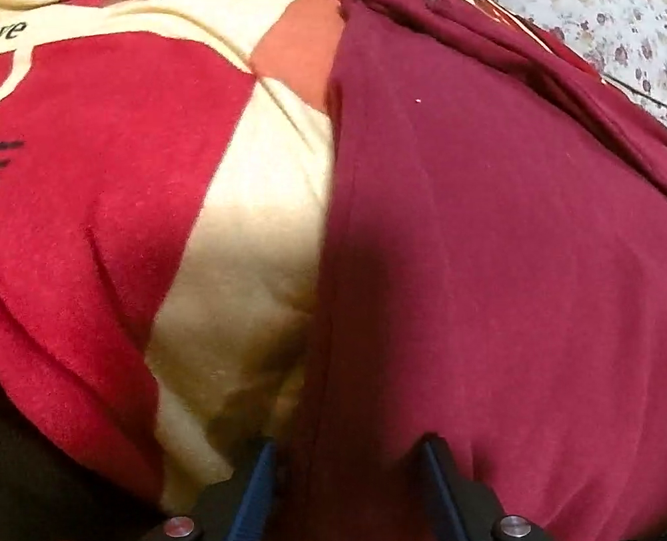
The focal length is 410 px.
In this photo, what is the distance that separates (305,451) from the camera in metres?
0.11

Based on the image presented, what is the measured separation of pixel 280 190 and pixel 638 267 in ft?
0.63

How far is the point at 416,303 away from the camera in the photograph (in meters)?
0.12

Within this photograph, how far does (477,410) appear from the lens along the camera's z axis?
122 millimetres

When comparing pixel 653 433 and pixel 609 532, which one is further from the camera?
pixel 653 433

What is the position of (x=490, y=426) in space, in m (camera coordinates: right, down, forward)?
(0.052, 0.050, 0.122)

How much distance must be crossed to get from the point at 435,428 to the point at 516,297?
65 mm

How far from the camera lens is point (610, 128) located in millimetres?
242

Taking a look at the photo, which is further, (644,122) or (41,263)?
(644,122)

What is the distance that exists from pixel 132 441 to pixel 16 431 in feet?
0.12

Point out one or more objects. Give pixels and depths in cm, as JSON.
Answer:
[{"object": "maroon garment", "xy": [516, 269], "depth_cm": 15.1}]

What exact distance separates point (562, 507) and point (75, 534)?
0.17 m

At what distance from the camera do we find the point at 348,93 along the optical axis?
6.45 inches

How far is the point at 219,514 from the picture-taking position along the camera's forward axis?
0.247ft

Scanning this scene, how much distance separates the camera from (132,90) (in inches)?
5.44

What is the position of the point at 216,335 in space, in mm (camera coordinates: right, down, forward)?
(-34, 18, 114)

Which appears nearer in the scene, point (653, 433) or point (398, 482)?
point (398, 482)

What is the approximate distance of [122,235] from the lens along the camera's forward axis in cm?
11.3
